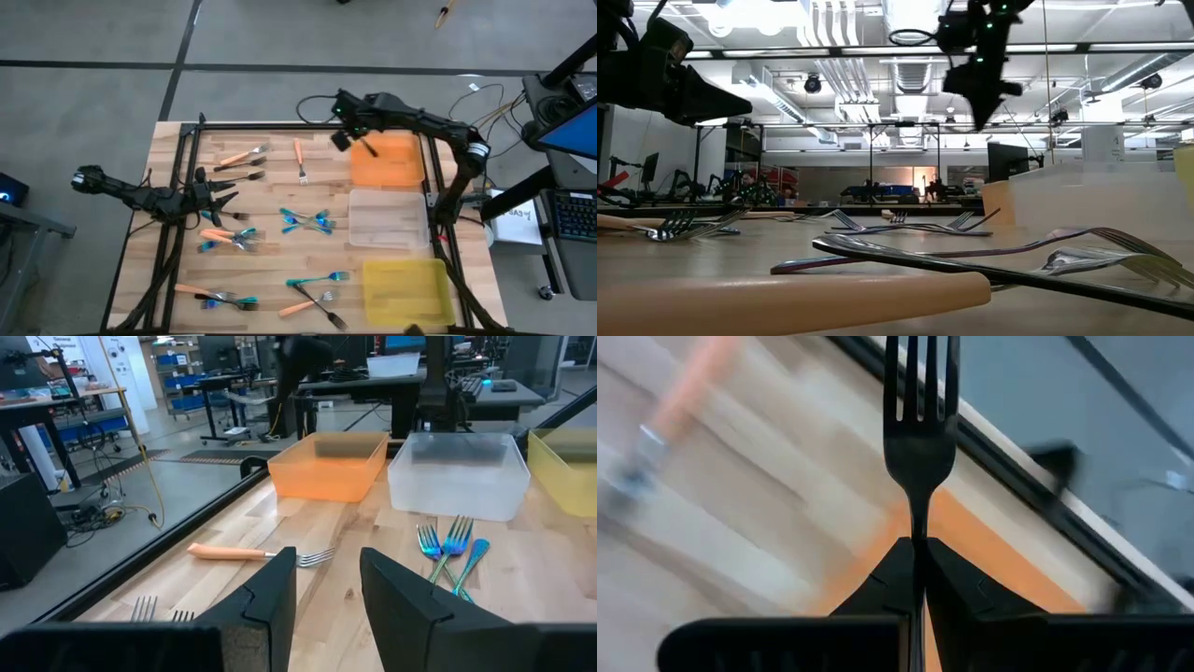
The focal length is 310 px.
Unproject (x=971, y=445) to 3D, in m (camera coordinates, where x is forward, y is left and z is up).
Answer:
(0.296, -0.074, 0.056)

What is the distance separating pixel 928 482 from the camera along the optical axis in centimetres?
11.2

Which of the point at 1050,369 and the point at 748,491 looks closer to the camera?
the point at 748,491

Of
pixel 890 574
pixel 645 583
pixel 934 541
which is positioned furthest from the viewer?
pixel 645 583

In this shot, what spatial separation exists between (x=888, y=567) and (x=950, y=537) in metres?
0.228

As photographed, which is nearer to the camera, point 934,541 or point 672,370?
point 934,541

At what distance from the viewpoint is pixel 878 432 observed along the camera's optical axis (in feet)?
0.946

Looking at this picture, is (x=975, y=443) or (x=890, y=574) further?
(x=975, y=443)

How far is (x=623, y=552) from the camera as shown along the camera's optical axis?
0.244 metres

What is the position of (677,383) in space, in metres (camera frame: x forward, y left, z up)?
(0.253, 0.181, 0.100)

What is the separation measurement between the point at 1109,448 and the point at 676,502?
1265 mm

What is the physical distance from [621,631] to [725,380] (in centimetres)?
22.0

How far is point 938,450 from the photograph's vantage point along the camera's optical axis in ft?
0.369

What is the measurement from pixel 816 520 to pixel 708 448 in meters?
0.108

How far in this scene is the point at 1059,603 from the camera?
12.79 inches

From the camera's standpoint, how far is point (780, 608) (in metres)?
0.268

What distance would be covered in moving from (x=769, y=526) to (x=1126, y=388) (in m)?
1.318

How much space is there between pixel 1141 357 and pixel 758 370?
1.395 metres

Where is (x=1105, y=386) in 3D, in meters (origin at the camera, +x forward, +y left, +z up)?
(1.075, -0.741, 0.414)

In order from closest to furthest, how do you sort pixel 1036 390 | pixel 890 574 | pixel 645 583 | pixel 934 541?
1. pixel 890 574
2. pixel 934 541
3. pixel 645 583
4. pixel 1036 390

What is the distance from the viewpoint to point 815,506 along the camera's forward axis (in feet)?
0.905

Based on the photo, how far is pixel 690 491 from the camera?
0.254 m

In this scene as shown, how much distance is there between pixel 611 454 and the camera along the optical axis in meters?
0.243
